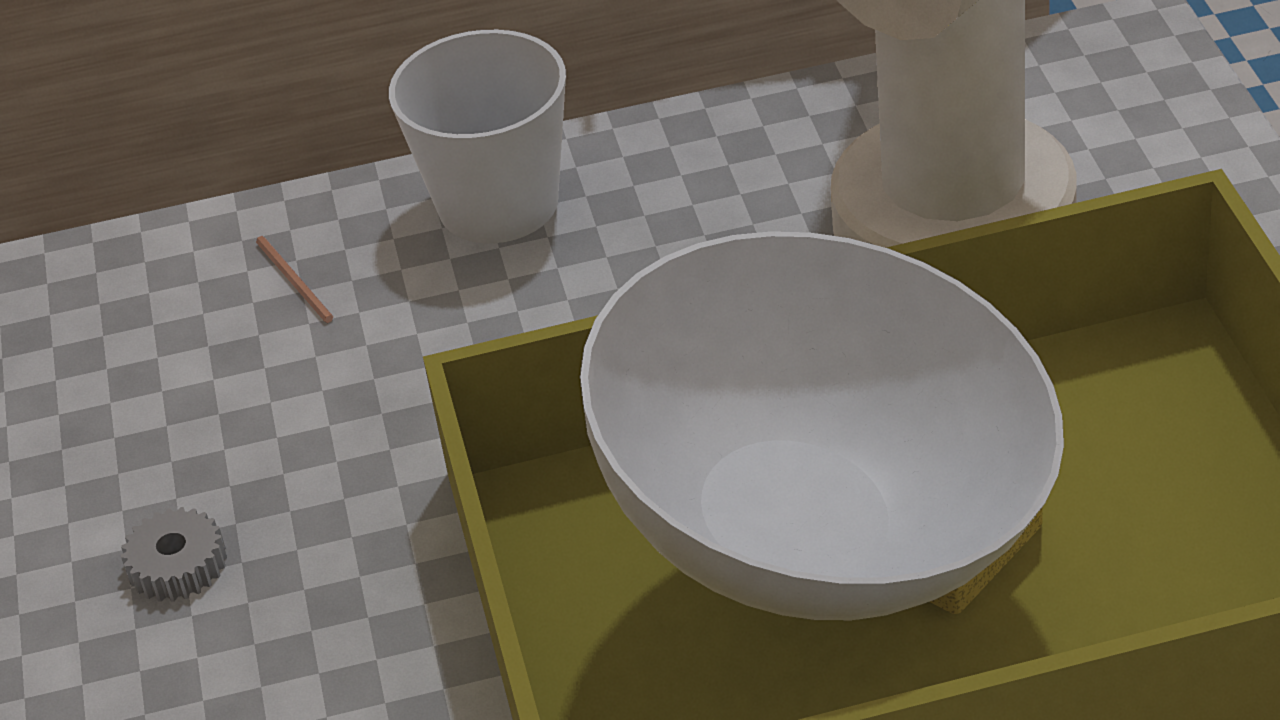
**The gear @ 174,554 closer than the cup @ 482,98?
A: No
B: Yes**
B

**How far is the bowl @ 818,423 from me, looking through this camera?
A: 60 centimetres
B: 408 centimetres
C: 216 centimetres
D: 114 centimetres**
D

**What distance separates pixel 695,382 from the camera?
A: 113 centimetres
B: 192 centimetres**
A

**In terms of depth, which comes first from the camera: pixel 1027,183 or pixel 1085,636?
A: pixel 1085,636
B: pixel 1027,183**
A

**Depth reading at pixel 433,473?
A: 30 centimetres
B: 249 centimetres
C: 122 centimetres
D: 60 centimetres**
C

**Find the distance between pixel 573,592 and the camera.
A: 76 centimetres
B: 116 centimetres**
B

